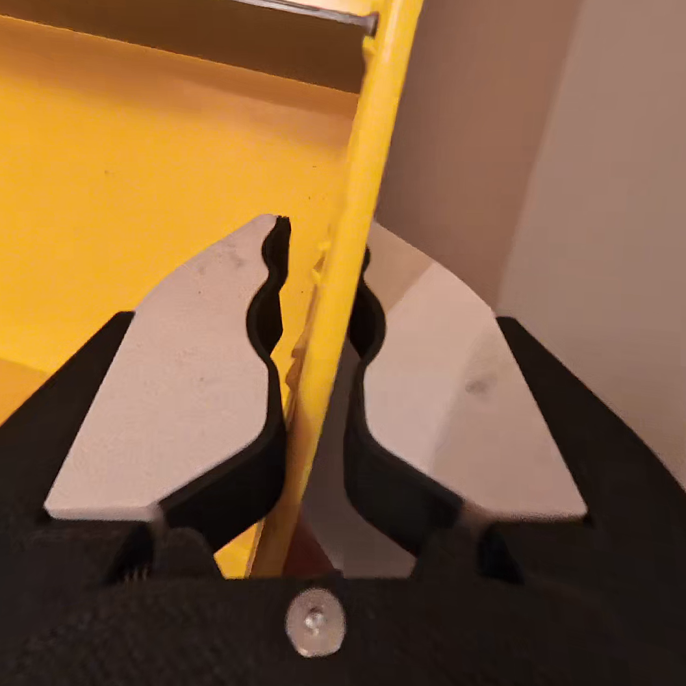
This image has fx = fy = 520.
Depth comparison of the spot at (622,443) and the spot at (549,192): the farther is the spot at (549,192).
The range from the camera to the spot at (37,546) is 63 millimeters.
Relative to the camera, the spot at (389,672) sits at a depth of 53 millimeters.
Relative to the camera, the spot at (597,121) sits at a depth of 176 millimeters.
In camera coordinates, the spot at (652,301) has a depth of 188 millimeters.
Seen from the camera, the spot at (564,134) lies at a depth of 178 millimeters.
